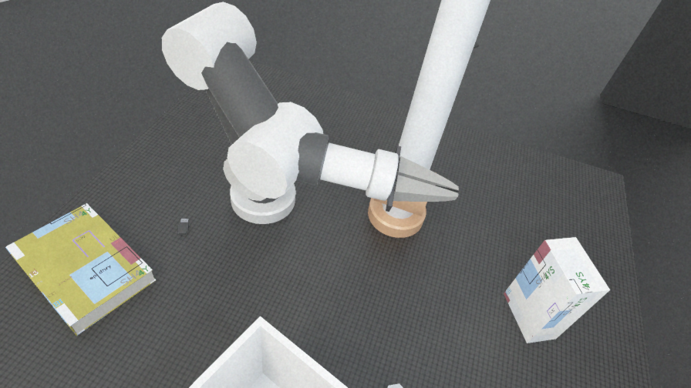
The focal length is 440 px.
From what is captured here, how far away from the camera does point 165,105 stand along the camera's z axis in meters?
2.078

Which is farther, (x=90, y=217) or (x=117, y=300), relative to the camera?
(x=90, y=217)

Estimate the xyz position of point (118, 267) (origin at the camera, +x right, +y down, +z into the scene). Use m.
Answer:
(-0.388, 0.126, 0.756)

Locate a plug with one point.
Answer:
[183, 226]

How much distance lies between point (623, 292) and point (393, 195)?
57.8cm

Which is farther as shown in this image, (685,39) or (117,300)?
(685,39)

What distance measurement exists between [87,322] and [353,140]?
678 mm

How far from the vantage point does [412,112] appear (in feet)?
2.533

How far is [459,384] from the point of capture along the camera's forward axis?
28.57 inches

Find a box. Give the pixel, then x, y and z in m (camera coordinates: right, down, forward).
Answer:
[554, 289], at (0.335, 0.153, 0.707)

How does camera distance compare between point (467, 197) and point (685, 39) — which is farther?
point (685, 39)

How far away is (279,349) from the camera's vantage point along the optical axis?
581 millimetres

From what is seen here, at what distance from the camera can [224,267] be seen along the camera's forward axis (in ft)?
2.688

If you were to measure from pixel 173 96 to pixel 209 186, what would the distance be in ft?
4.509

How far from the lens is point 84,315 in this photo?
69.4 cm

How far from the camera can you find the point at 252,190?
2.194 ft

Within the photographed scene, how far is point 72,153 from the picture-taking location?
1.805 m

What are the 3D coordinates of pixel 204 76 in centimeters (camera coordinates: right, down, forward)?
(-21.8, -18.2, 68.6)

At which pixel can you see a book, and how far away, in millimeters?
[82,267], 748 millimeters

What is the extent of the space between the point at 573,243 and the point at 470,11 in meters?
0.406
